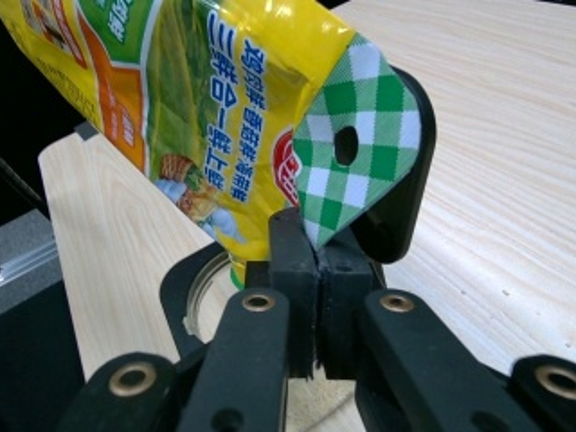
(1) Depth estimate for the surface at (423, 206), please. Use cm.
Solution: 29.2
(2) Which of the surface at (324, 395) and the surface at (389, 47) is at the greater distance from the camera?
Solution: surface at (389, 47)
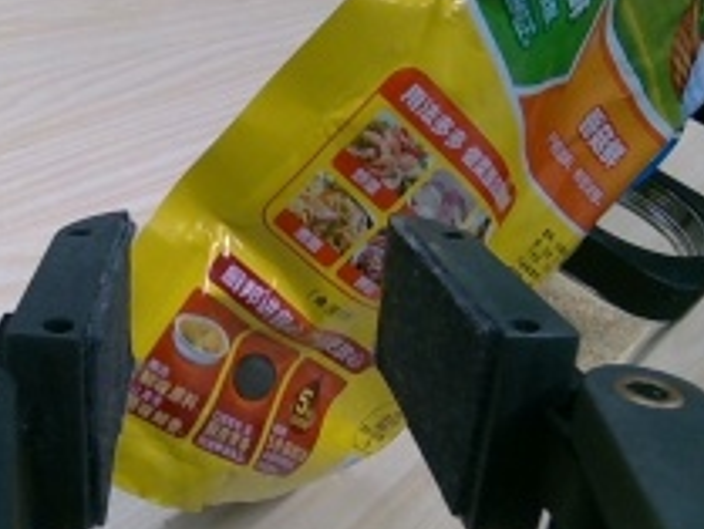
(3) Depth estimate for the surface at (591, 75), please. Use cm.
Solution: 15.7
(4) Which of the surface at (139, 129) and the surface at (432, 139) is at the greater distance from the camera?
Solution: surface at (139, 129)
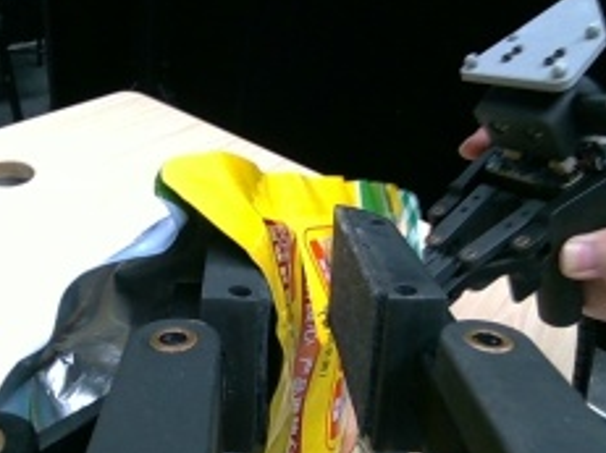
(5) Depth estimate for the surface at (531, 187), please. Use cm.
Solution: 27.9
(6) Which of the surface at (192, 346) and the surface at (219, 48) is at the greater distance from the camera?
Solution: surface at (219, 48)
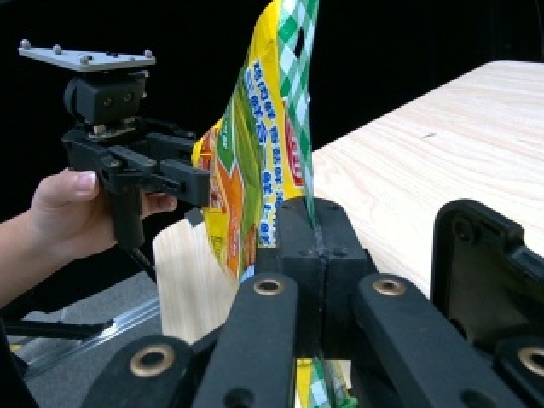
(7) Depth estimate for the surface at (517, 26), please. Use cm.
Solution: 122.6
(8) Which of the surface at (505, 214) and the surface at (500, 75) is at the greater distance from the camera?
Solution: surface at (500, 75)
